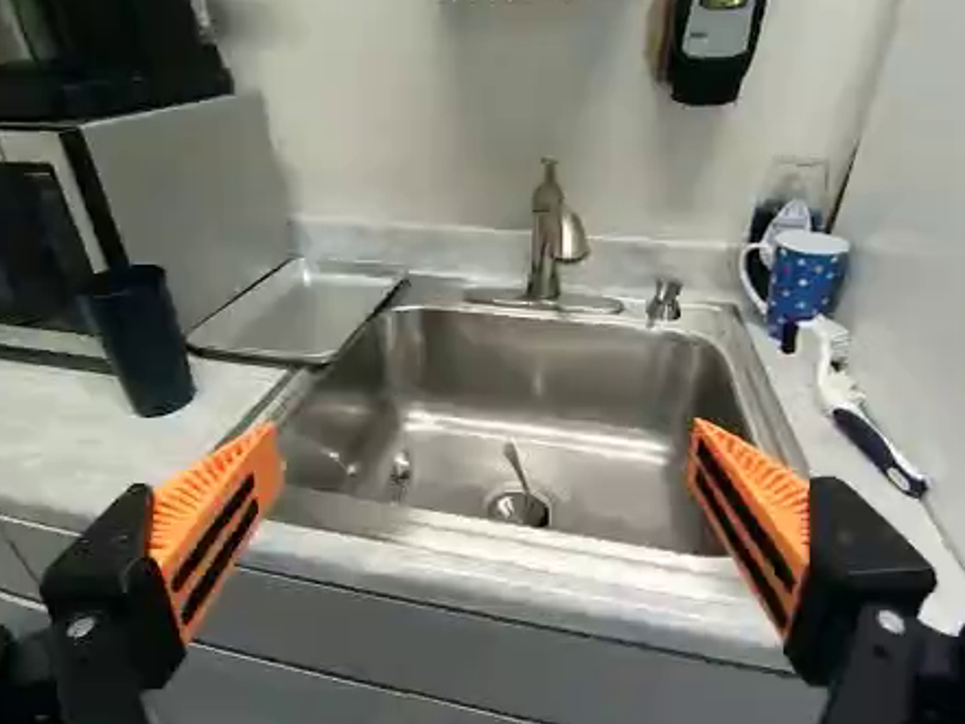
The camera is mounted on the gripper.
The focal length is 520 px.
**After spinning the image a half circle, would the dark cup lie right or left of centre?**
right

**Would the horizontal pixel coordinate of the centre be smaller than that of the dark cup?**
no

